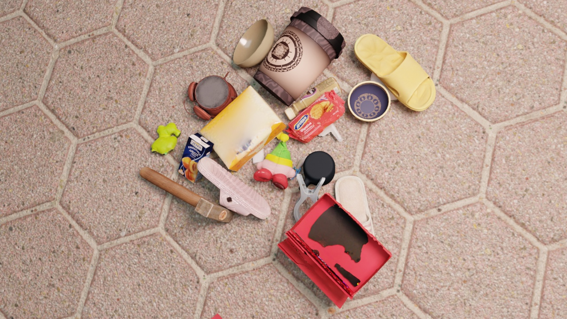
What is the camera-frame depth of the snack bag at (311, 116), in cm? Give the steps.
Edge pixels: (291, 137), (340, 97)
Physical size across the line of sight ≈ 17.1 cm
Size in pixels = √((340 - 291)² + (137 - 97)²) = 63 px
Focal length ≈ 410 px
Depth = focal length · physical size / size in pixels = 410 · 17.1 / 63 = 111.3 cm
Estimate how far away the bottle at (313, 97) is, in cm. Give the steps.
Edge pixels: (284, 112), (339, 85)
Physical size across the line of sight ≈ 17.1 cm
Size in pixels = √((339 - 284)² + (112 - 85)²) = 61 px
Depth = focal length · physical size / size in pixels = 410 · 17.1 / 61 = 114.9 cm
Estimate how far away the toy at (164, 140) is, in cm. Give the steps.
Edge pixels: (171, 122), (161, 154)
Physical size across the line of sight ≈ 9.8 cm
Size in pixels = √((171 - 161)² + (154 - 122)²) = 34 px
Depth = focal length · physical size / size in pixels = 410 · 9.8 / 34 = 118.2 cm
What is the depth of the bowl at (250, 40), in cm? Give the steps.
Edge pixels: (269, 21), (236, 65)
Physical size across the line of sight ≈ 15.5 cm
Size in pixels = √((269 - 236)² + (65 - 21)²) = 55 px
Depth = focal length · physical size / size in pixels = 410 · 15.5 / 55 = 115.5 cm
